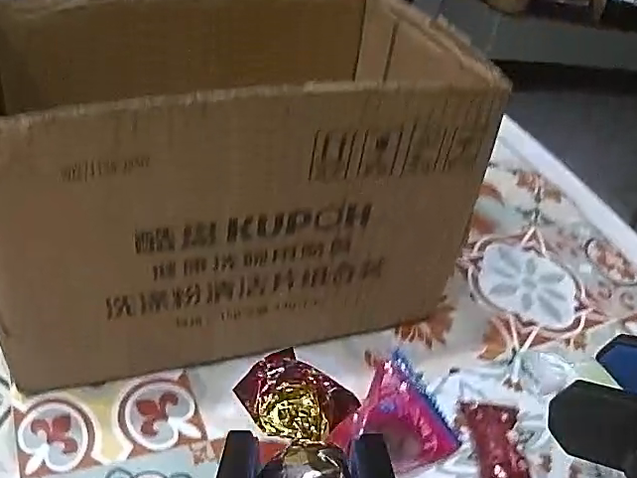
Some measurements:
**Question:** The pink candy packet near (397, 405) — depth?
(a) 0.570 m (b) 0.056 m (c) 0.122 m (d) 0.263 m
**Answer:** d

